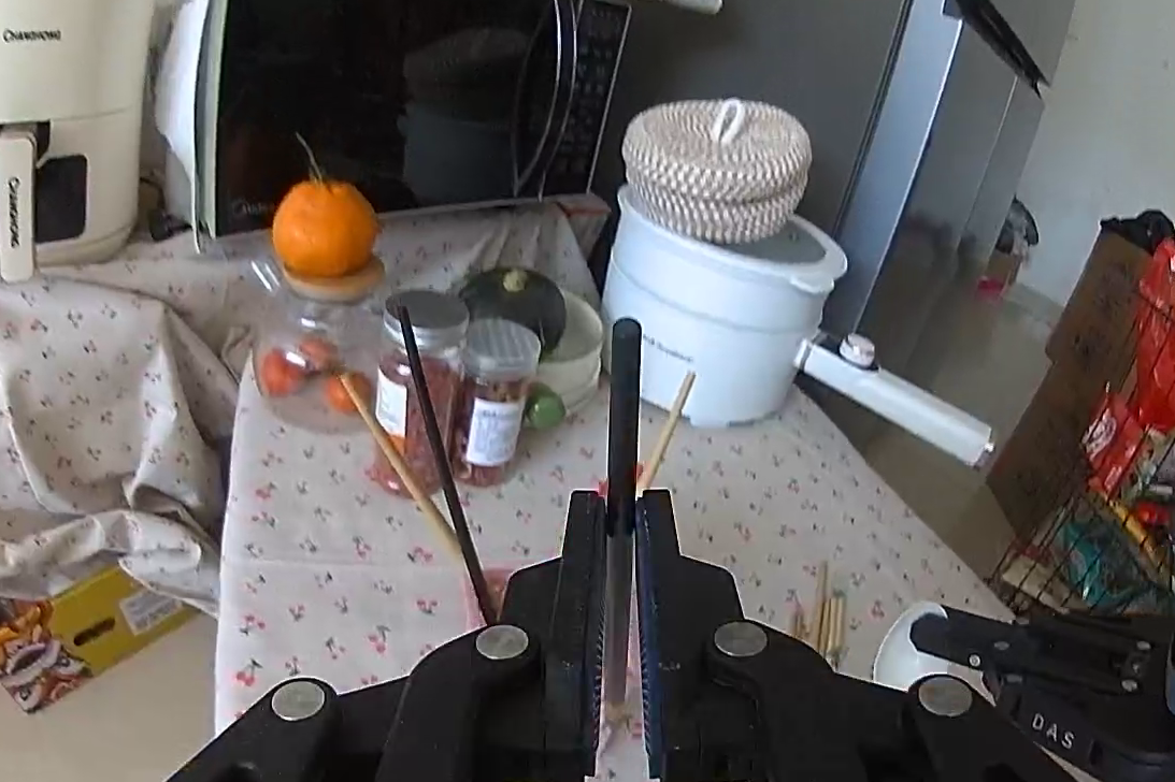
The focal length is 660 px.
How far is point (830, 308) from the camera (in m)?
0.806
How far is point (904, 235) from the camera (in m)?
0.768
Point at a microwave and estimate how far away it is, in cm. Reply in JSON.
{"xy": [417, 91], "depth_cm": 57.3}
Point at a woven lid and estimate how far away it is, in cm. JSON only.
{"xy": [714, 167], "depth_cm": 52.0}
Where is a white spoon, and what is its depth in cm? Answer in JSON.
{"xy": [906, 655], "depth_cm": 25.9}
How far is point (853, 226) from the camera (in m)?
0.761
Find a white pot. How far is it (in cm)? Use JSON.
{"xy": [711, 323], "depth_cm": 58.8}
